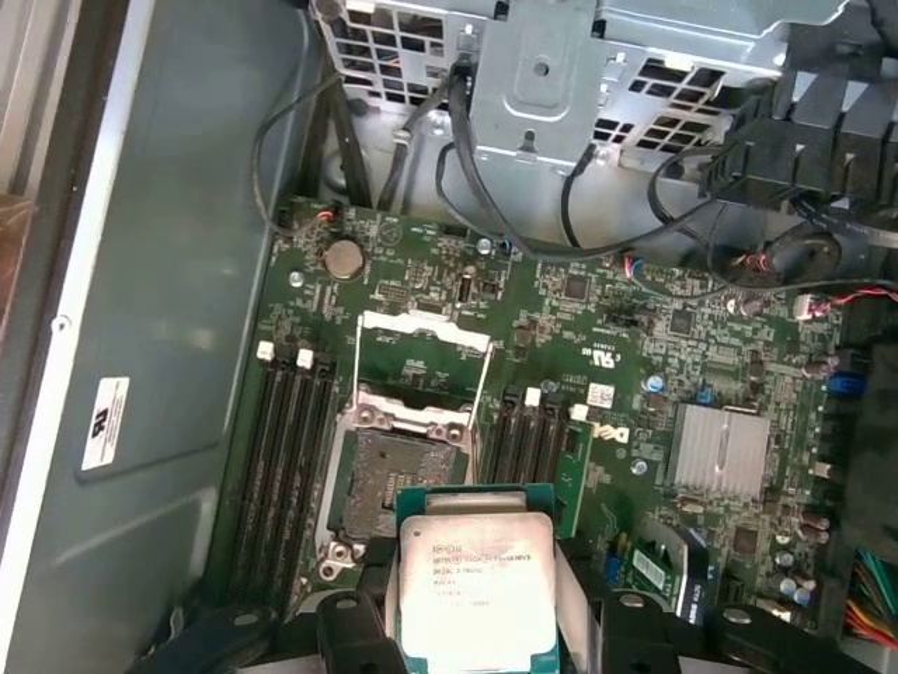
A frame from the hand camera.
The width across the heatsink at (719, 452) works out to 4.7 centimetres.
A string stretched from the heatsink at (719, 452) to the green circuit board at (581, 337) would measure 8.9 centimetres.
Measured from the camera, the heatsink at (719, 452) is 27.9 centimetres away.
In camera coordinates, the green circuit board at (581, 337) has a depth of 29.2 centimetres.
